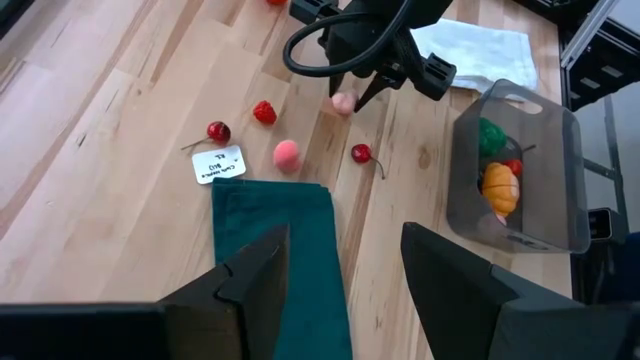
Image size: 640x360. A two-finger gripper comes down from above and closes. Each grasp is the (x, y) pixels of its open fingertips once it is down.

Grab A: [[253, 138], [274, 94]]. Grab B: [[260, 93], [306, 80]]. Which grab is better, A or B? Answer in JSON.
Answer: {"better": "A", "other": "misses"}

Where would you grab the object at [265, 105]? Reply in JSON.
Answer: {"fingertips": [[251, 135], [274, 97]]}

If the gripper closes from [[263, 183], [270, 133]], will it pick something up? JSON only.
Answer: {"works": false, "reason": "slips"}

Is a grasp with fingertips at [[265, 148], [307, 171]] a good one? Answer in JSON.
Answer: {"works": true}

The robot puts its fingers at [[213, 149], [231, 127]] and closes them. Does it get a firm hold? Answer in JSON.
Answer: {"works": true}

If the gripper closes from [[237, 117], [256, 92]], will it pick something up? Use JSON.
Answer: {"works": false, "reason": "misses"}

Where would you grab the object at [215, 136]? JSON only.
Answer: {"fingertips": [[208, 150], [229, 122]]}

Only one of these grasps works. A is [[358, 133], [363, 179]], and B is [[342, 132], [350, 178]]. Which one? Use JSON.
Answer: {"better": "A", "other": "slips"}

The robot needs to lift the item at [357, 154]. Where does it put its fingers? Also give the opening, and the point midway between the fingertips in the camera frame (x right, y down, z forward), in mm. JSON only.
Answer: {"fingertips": [[346, 142], [371, 168]], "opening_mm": 45, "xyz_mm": [45, -34, 396]}

